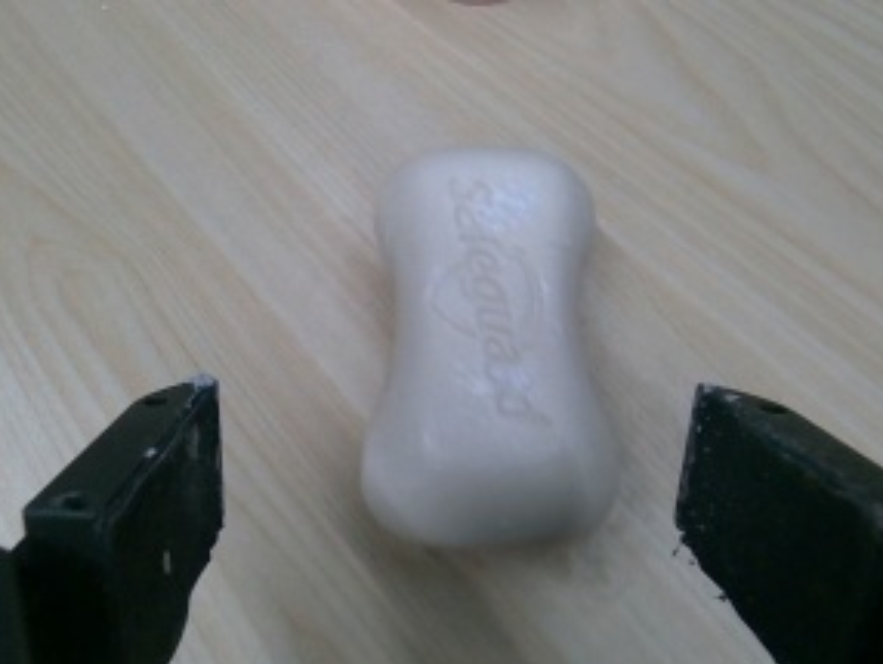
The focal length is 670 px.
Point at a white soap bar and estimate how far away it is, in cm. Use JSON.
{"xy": [489, 446], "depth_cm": 12.7}
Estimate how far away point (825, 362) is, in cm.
16.5
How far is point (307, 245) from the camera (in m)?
0.178
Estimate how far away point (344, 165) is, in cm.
18.7
